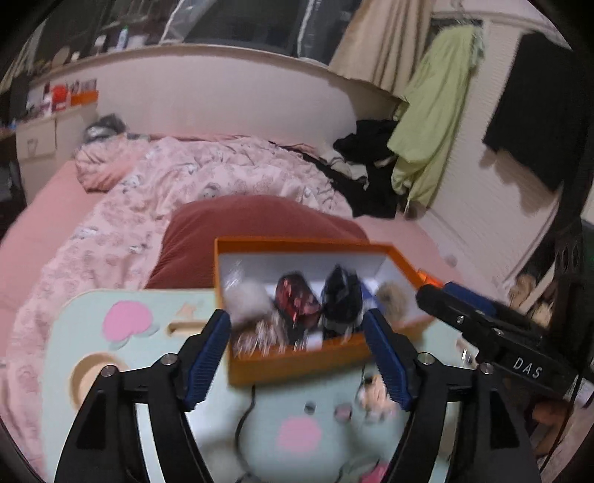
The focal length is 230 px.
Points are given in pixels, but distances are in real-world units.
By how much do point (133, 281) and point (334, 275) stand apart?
352mm

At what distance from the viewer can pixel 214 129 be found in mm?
1087

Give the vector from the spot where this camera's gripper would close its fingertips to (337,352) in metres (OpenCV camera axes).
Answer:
(0.032, 0.043, 0.034)

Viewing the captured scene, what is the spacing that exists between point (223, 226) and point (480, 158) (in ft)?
3.444

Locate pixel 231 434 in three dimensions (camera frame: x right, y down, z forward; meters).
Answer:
(-0.052, 0.143, 0.134)

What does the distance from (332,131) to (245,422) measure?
1423 mm

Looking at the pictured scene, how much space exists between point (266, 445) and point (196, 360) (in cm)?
12.9

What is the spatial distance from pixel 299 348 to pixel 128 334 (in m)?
0.168

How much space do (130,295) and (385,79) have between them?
1.411 metres

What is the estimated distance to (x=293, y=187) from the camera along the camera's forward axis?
523 mm

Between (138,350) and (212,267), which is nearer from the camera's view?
(138,350)

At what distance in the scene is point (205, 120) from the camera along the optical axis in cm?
103.8

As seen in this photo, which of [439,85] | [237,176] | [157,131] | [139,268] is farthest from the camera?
[157,131]

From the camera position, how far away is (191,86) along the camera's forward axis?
34.60 inches

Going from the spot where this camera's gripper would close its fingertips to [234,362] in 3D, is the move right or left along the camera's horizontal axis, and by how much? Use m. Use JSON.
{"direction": "left", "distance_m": 0.039}

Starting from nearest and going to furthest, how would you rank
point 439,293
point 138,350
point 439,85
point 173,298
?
point 439,293
point 138,350
point 173,298
point 439,85

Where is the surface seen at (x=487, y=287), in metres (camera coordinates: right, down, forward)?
(0.784, 0.142, 0.693)

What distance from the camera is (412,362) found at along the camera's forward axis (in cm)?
7.0

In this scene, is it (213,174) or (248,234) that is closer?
(248,234)

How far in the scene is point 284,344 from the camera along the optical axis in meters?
0.178

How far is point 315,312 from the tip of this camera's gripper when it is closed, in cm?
8.3

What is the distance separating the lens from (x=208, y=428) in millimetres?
131

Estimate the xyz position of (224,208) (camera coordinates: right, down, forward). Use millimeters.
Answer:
(-100, -61, 299)

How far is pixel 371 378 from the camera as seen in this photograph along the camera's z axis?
7.19 inches

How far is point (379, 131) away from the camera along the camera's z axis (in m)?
1.065

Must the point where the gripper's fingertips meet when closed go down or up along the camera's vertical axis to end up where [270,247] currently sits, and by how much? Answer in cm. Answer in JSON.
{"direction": "up", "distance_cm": 4.1}

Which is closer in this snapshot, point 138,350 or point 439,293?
point 439,293
